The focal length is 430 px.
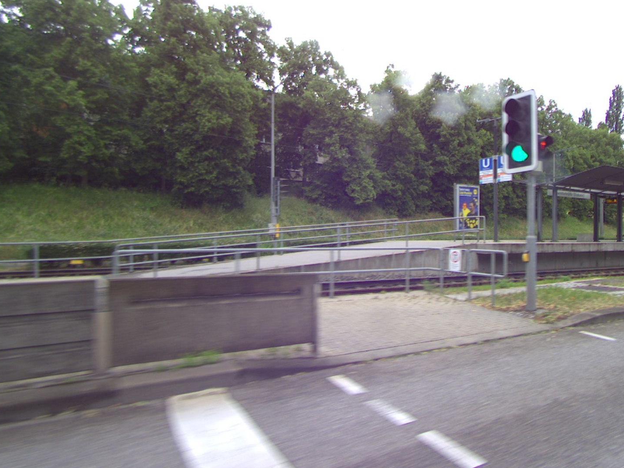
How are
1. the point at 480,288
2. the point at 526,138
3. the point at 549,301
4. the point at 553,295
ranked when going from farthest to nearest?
the point at 480,288
the point at 553,295
the point at 549,301
the point at 526,138

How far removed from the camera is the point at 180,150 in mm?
29301

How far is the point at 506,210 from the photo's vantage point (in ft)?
164

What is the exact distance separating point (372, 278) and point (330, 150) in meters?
24.9

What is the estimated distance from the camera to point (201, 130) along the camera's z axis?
28.8m

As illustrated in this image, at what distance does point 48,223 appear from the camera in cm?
2406

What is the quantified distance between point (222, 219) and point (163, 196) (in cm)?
436

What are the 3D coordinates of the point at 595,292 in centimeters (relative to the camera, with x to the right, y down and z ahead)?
(572, 114, 824)

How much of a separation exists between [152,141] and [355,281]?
2284 centimetres

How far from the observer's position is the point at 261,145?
50.9 m

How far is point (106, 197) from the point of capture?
27.9 m

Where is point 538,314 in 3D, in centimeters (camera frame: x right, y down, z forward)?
(372, 127, 676)

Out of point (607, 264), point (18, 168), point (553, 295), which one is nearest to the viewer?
point (553, 295)

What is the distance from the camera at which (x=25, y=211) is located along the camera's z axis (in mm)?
24482

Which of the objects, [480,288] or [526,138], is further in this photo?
[480,288]

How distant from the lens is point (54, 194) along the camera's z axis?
86.8 ft

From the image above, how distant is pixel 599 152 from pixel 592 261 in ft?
188

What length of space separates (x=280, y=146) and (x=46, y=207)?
76.9 ft

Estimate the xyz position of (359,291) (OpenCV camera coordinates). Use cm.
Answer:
(105, 121, 945)

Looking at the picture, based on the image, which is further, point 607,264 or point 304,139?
point 304,139

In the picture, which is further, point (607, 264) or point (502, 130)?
point (607, 264)

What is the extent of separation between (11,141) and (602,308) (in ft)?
96.4

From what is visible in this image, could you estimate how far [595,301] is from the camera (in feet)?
24.7
